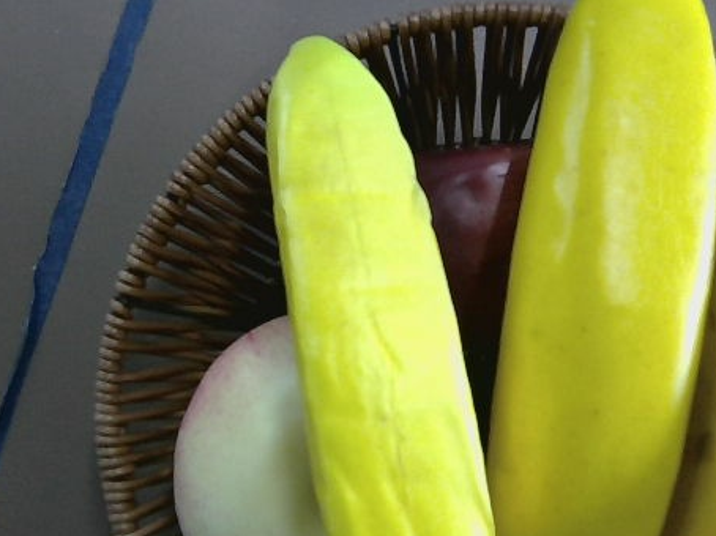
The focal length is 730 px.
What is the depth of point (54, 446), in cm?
25.7
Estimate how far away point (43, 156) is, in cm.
26.4
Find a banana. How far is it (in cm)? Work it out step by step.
Pixel: (393, 431)
Edge pixels: (295, 335), (453, 311)
Apparent size = √((453 − 295)² + (335 − 311)²) = 160 px
Actual size ≈ 3.2 cm
Depth = focal length × actual size ÷ apparent size = 730 × 3.2 ÷ 160 = 14.6 cm
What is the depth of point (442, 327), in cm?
14.4
